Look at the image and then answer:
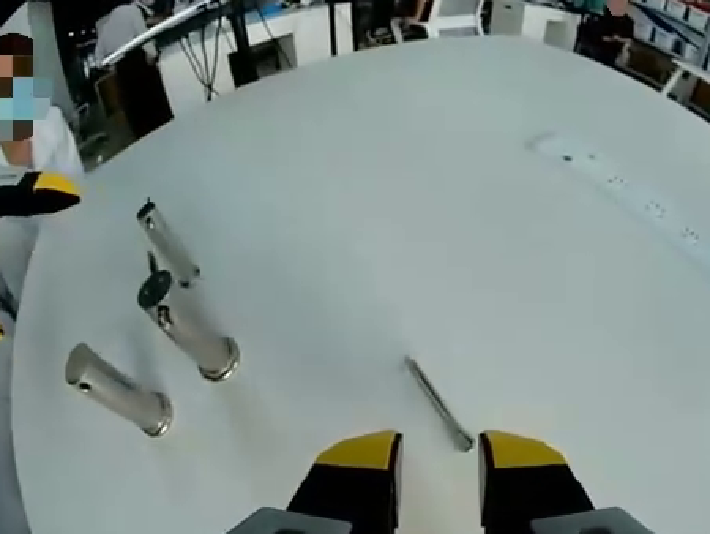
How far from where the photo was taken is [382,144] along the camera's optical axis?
293mm

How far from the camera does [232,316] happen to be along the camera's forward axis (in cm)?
19.0

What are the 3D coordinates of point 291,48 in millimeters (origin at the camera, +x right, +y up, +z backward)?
(-456, 1317, -1700)

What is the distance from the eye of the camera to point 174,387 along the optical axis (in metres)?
0.163

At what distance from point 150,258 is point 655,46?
17.510 feet

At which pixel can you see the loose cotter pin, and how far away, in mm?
(437, 402), 141 mm

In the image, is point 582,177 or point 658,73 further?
point 658,73

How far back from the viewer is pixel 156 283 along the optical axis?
0.124 meters

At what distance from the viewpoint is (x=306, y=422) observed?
0.144m

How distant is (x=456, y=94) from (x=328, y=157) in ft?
0.676

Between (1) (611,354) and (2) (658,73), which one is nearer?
(1) (611,354)

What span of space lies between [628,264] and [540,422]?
0.136 meters

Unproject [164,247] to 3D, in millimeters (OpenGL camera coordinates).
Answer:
(-119, 13, -182)

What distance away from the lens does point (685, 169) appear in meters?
0.243

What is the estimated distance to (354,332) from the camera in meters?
0.172

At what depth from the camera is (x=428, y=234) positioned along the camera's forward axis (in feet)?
0.690

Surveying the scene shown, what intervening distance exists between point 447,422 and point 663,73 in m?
5.153

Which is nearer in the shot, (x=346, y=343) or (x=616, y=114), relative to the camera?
(x=346, y=343)
